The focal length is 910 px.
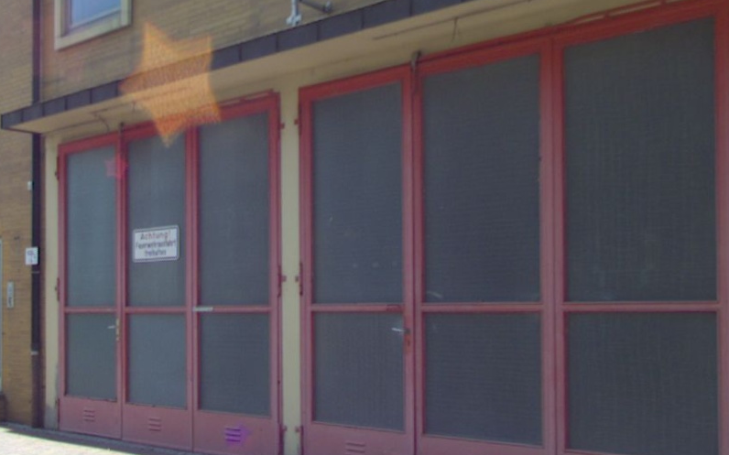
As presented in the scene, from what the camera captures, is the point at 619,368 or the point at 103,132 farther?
the point at 103,132

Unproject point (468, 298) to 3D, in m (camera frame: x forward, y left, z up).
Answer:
(7.43, -0.77, -0.55)

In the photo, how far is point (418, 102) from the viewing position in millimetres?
7804

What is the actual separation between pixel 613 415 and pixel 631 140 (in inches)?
73.1

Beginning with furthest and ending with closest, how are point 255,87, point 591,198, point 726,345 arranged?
point 255,87
point 591,198
point 726,345

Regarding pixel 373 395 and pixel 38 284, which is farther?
pixel 38 284

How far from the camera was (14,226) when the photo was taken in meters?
11.2

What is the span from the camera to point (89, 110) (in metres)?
9.80

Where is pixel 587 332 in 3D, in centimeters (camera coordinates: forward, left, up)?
(698, -154, -74)

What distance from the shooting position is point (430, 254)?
25.3 ft

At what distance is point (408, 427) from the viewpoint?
302 inches

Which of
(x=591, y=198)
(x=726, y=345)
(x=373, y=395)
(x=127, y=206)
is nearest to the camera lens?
(x=726, y=345)

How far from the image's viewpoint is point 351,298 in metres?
8.09

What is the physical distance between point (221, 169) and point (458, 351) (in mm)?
3072

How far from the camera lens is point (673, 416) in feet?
21.6

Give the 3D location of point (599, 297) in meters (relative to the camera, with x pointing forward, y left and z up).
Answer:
(6.97, -1.61, -0.50)

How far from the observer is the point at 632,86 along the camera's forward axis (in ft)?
22.8

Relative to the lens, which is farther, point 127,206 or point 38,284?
point 38,284

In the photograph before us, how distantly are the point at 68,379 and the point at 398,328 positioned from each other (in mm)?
4696

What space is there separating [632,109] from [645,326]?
4.82 ft

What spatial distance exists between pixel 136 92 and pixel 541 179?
415 cm

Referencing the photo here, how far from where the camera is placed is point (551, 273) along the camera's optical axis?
708cm

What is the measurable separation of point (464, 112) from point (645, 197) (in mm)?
1582
